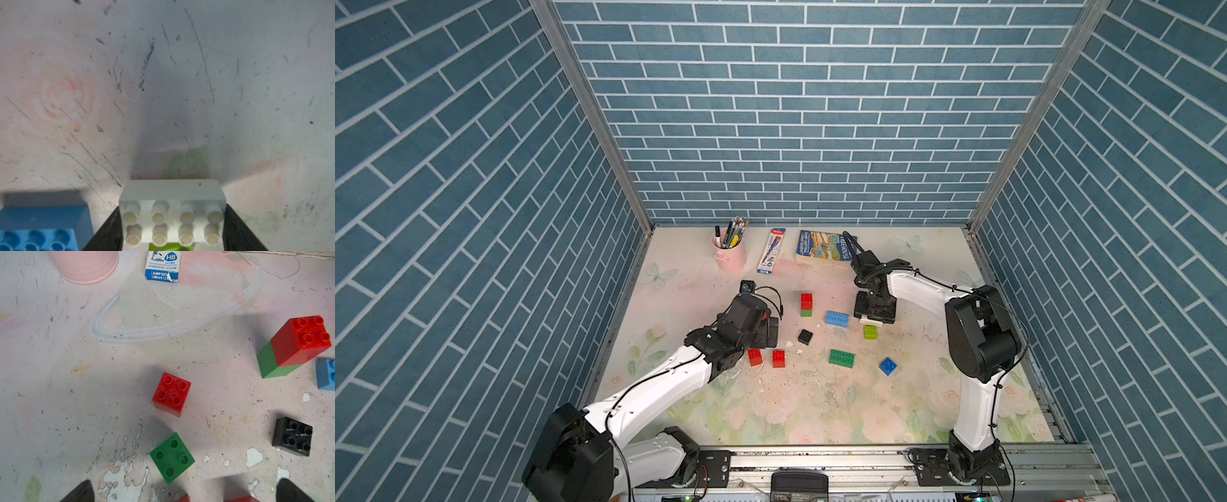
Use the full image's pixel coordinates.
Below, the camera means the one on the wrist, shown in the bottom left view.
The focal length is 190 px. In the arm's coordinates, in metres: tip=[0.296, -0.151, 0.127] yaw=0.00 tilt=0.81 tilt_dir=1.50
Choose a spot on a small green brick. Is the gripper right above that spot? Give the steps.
Small green brick: at (171, 457)
Spot straight below the gripper: (178, 466)
Gap right in the picture: about -0.006 m
Gap up in the picture: about 0.006 m
Picture right, in the arm's axes = (cos(yaw), sin(yaw)) = (cos(0.00), sin(0.00)) = (1.000, 0.000)
Picture up, in the arm's axes = (-sin(yaw), cos(yaw)) = (0.000, 1.000)
Move = gap right * picture right + gap up * picture up = -0.006 * (1.000, 0.000) + 0.006 * (0.000, 1.000) = (-0.006, 0.006) m
Goal = tip + move = (0.296, -0.151) + (-0.006, 0.006) = (0.290, -0.145) m
Length of the move = sqrt((-0.006)^2 + 0.006^2) = 0.008 m
Lined up (within 0.02 m)? 0.008 < 0.02, so yes
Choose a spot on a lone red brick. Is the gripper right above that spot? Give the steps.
Lone red brick: at (171, 394)
Spot straight below the gripper: (178, 466)
Gap right in the picture: about -0.007 m
Gap up in the picture: about 0.062 m
Picture right, in the arm's axes = (cos(yaw), sin(yaw)) = (cos(0.00), sin(0.00)) = (1.000, 0.000)
Picture up, in the arm's axes = (-sin(yaw), cos(yaw)) = (0.000, 1.000)
Move = gap right * picture right + gap up * picture up = -0.007 * (1.000, 0.000) + 0.062 * (0.000, 1.000) = (-0.007, 0.062) m
Goal = tip + move = (0.296, -0.151) + (-0.007, 0.062) = (0.289, -0.089) m
Length of the move = sqrt((-0.007)^2 + 0.062^2) = 0.062 m
Lined up (within 0.02 m)? 0.062 >= 0.02, so no
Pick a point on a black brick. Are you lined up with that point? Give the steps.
Black brick: at (292, 436)
Spot straight below the gripper: (178, 466)
Gap right in the picture: about 0.124 m
Gap up in the picture: about 0.024 m
Picture right, in the arm's axes = (cos(yaw), sin(yaw)) = (cos(0.00), sin(0.00)) = (1.000, 0.000)
Picture up, in the arm's axes = (-sin(yaw), cos(yaw)) = (0.000, 1.000)
Move = gap right * picture right + gap up * picture up = 0.124 * (1.000, 0.000) + 0.024 * (0.000, 1.000) = (0.124, 0.024) m
Goal = tip + move = (0.296, -0.151) + (0.124, 0.024) = (0.420, -0.127) m
Length of the move = sqrt(0.124^2 + 0.024^2) = 0.126 m
Lined up (within 0.02 m)? 0.126 >= 0.02, so no
